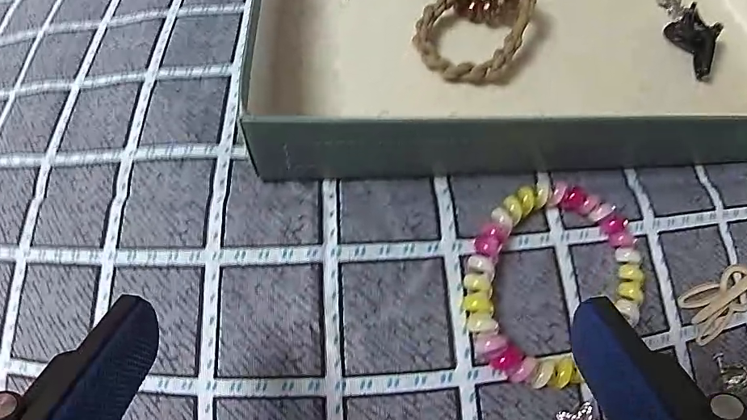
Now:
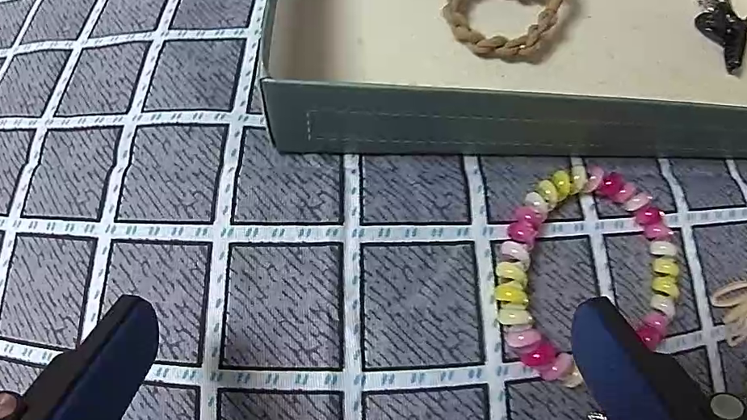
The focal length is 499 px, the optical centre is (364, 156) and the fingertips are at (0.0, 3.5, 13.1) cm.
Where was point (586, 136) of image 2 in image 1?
[552, 152]
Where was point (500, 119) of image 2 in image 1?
[467, 142]
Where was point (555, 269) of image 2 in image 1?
[521, 279]
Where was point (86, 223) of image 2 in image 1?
[90, 251]
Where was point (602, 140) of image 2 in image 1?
[568, 154]
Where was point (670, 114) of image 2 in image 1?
[634, 127]
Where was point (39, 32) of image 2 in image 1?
[38, 73]
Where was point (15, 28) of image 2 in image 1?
[16, 70]
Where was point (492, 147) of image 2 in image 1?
[460, 167]
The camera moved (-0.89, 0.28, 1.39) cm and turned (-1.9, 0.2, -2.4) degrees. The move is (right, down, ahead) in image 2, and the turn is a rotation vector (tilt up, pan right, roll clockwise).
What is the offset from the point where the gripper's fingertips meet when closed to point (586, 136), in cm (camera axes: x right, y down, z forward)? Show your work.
Same point in image 1: (552, 152)
Lens distortion: too large to triangulate
Estimated depth ≈ 15.0 cm
Right of the camera ≈ 7.2 cm
Down from the camera ≈ -0.6 cm
From the fingertips = (right, down, depth) − fingertips = (7.2, -0.6, 15.0) − (0.0, 3.5, 13.1) = (7.2, -4.1, 1.9) cm
Between the fingers? no
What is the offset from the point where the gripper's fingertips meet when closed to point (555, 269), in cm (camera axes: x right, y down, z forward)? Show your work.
Same point in image 1: (521, 279)
Lens distortion: too large to triangulate
Estimated depth ≈ 14.1 cm
Right of the camera ≈ 5.8 cm
Down from the camera ≈ 3.4 cm
From the fingertips = (right, down, depth) − fingertips = (5.8, 3.4, 14.1) − (0.0, 3.5, 13.1) = (5.8, -0.1, 1.0) cm
Between the fingers? no
